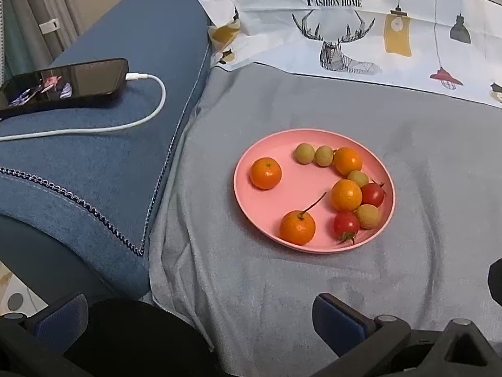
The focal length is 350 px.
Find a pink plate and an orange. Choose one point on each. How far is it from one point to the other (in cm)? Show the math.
Pink plate: pixel (300, 187), depth ≈ 42.4 cm
Orange: pixel (264, 171), depth ≈ 41.2 cm
Difference across the image ≈ 5.2 cm
Depth difference = 42.4 - 41.2 = 1.2 cm
Straight-line distance = √(difference across the image² + depth difference²) = √(5.2² + 1.2²) = 5.3 cm
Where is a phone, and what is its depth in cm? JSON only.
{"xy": [96, 82], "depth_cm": 33.5}
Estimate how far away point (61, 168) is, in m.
0.286
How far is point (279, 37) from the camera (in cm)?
67.5
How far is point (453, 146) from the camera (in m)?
0.438
